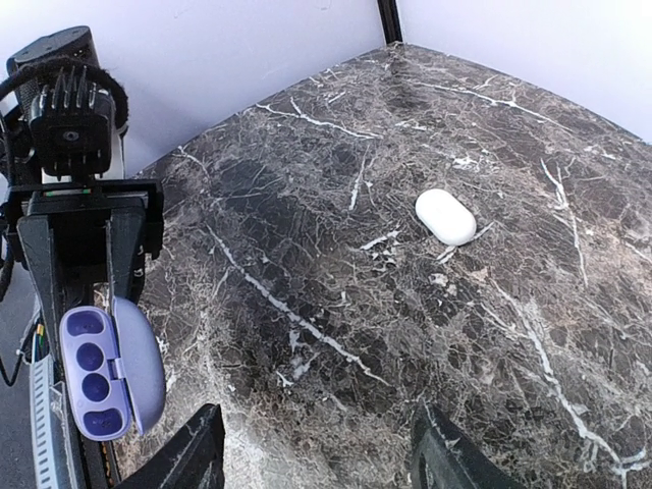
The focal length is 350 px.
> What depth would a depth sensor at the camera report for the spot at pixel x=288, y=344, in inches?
approximately 11.0 inches
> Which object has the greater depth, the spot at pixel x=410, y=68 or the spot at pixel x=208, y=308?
the spot at pixel x=410, y=68
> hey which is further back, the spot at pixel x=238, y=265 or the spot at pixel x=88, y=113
the spot at pixel x=238, y=265
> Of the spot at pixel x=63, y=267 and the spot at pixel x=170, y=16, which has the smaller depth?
the spot at pixel x=63, y=267
